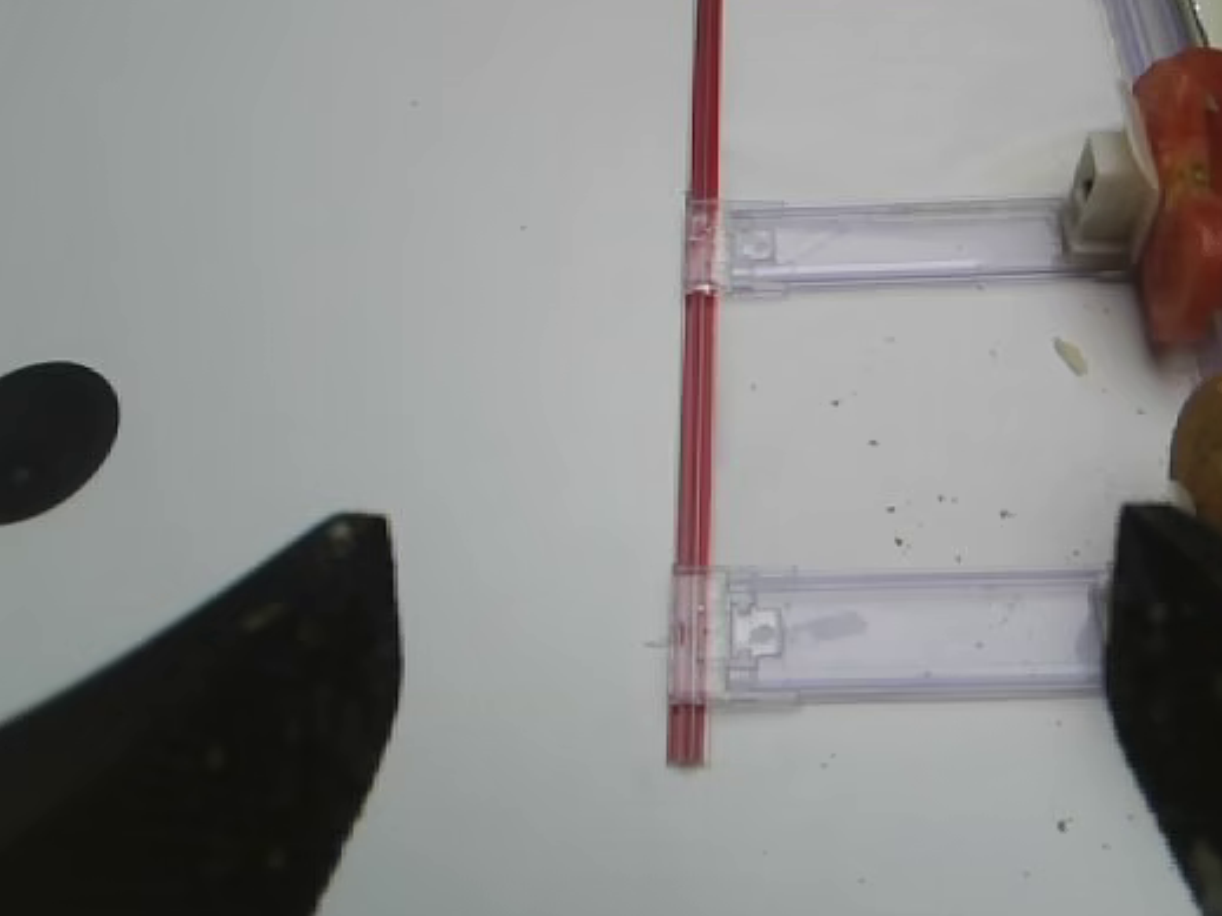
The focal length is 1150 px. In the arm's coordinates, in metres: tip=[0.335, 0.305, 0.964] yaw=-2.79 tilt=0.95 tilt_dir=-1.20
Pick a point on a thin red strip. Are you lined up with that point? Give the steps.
Thin red strip: pixel (702, 283)
Spot straight below the gripper: (767, 883)
Error right in the image ≈ -0.019 m
Error up in the image ≈ 0.189 m
Image right, in the arm's axes = (cos(yaw), sin(yaw)) = (cos(-2.79), sin(-2.79)) = (-0.939, -0.344)
Image up, in the arm's axes = (-sin(yaw), cos(yaw)) = (0.344, -0.939)
Move = error right × image right + error up × image up = -0.019 × (-0.939, -0.344) + 0.189 × (0.344, -0.939) = (0.083, -0.171) m
New position = tip + move = (0.335, 0.305) + (0.083, -0.171) = (0.418, 0.134) m
Distance to move = √(0.083² + (-0.171)²) = 0.190 m
Lined up (within 0.02 m)? 0.190 ≥ 0.02, so no
